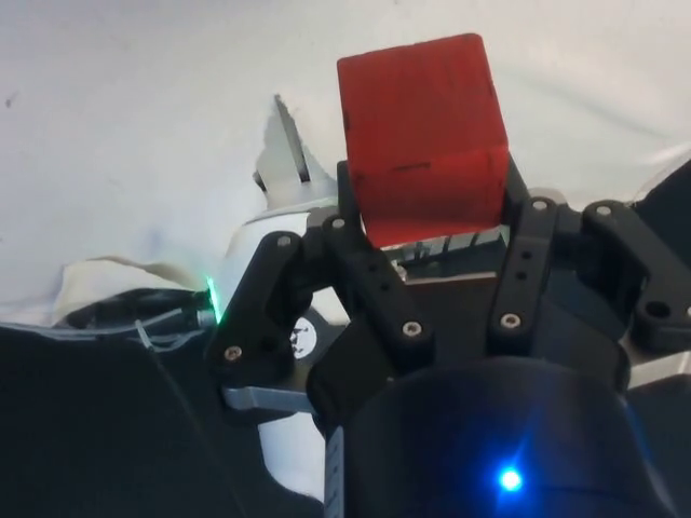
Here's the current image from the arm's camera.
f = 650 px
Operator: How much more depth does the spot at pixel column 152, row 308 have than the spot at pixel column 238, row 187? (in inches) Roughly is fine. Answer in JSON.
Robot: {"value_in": 9}
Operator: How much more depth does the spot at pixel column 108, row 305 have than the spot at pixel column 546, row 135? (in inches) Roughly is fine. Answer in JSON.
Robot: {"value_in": 7}
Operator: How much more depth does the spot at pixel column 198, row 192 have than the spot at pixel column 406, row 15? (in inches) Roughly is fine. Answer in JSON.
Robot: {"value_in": 6}
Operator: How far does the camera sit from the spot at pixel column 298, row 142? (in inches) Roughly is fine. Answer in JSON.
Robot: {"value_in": 20}
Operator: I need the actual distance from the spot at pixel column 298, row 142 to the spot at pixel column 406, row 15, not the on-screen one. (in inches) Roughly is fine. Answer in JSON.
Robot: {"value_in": 6}
